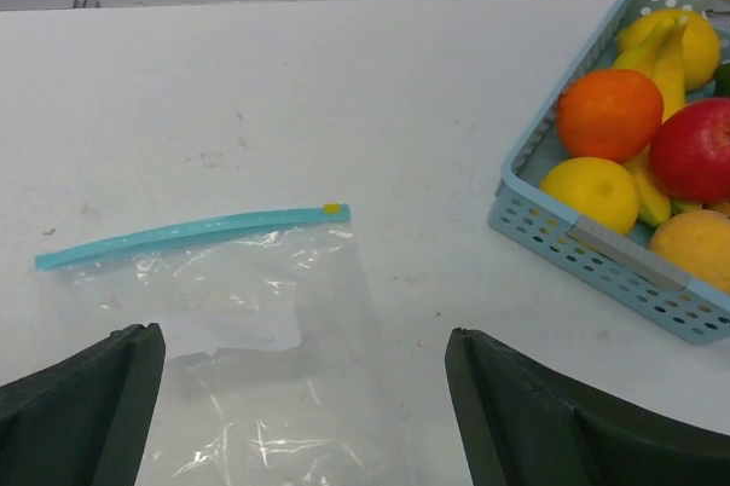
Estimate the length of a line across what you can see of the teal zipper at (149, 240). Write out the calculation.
Physical span ≈ 27.7 cm
Edges: (35, 259), (348, 209)
Span in pixels = √((348 - 35)² + (259 - 209)²) = 317 px
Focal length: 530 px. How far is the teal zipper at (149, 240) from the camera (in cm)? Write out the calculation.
Distance from the camera = focal length × physical span / span in pixels = 530 × 27.7 / 317 = 46.3 cm
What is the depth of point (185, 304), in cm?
43.9
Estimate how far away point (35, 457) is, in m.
0.08
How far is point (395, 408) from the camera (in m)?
0.40
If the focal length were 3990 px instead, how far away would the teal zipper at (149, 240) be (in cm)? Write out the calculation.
Distance from the camera = focal length × physical span / span in pixels = 3990 × 27.7 / 317 = 348.7 cm
